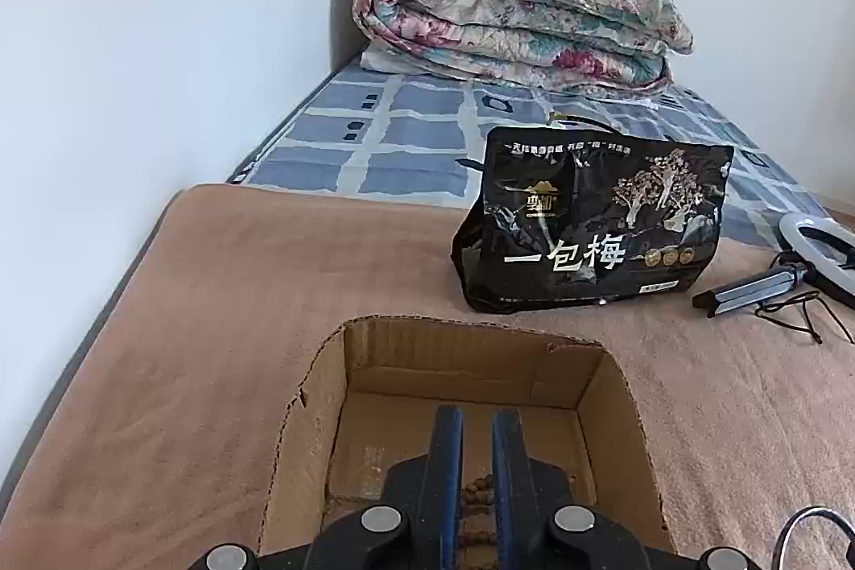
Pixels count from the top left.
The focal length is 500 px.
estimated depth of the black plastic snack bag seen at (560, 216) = 15 inches
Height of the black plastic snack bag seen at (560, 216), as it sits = 6 inches
